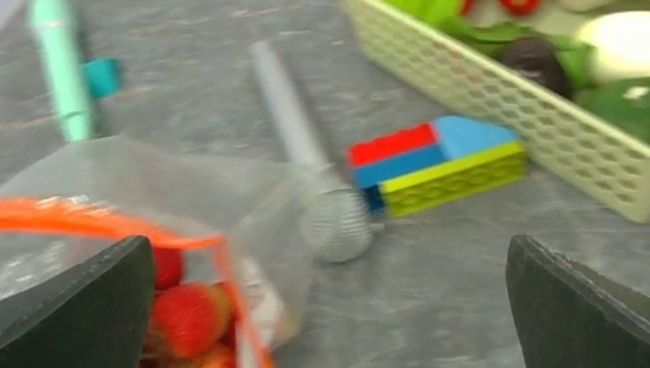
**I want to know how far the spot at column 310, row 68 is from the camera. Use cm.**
55.3 cm

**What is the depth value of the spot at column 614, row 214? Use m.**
0.400 m

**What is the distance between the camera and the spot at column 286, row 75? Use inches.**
20.4 in

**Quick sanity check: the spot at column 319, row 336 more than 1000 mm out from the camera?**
no

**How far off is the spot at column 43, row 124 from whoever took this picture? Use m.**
0.597 m

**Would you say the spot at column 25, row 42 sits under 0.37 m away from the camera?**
no

